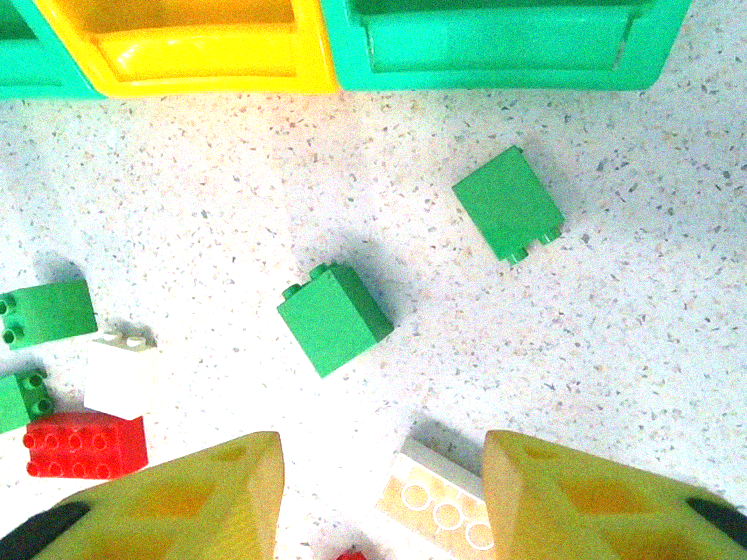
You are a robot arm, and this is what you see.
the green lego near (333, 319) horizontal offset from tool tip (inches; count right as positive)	-0.8
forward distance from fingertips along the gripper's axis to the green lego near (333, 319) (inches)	4.0
